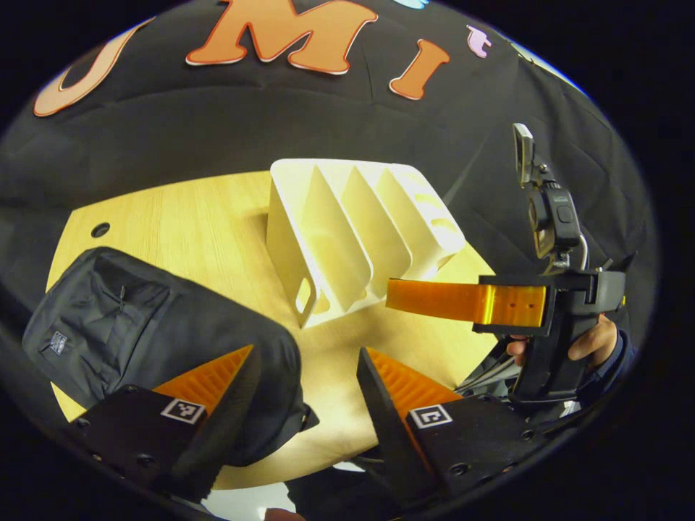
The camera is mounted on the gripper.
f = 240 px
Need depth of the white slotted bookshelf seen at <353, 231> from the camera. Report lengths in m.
0.340 metres from the camera.
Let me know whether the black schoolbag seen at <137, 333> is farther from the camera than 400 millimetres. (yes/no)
no
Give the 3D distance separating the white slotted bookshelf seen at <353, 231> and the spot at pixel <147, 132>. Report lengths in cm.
The distance is about 53.4 centimetres.
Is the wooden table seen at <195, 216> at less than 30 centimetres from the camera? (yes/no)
no
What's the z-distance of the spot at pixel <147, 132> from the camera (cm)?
Maybe 29.4 centimetres.
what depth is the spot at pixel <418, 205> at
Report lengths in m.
Estimated at 0.437 metres.
